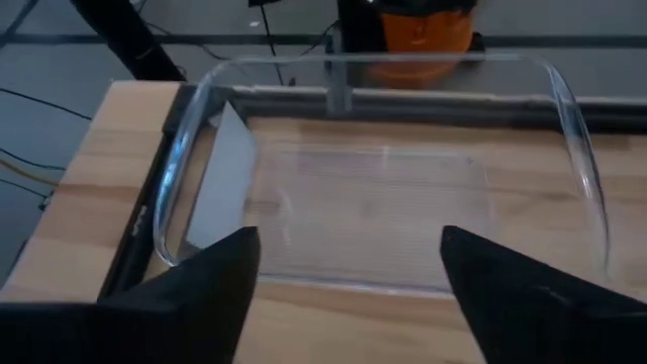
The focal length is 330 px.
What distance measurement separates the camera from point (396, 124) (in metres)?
0.315

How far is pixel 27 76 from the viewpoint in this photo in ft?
5.822

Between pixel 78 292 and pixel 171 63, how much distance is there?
3.676 ft

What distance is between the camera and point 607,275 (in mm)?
238

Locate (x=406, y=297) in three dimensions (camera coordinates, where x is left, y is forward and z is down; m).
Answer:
(-0.062, 0.249, 0.086)

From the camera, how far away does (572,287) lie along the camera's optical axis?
65 mm

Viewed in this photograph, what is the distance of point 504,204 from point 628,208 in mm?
92

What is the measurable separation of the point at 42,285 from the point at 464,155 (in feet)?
1.280

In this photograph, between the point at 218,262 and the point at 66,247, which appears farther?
the point at 66,247

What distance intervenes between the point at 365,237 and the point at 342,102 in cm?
12.3

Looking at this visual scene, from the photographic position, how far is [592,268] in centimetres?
24.1

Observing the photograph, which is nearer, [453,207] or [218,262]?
[218,262]

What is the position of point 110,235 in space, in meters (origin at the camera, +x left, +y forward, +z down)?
(0.197, 0.298, 0.046)

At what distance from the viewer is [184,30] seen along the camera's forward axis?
1.733m

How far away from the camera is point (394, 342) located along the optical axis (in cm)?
23.8

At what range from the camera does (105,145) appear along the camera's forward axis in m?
0.351

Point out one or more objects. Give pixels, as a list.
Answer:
- glass dish (374, 202)

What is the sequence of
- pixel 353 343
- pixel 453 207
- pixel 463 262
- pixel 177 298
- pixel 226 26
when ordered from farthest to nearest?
pixel 226 26 → pixel 453 207 → pixel 353 343 → pixel 463 262 → pixel 177 298
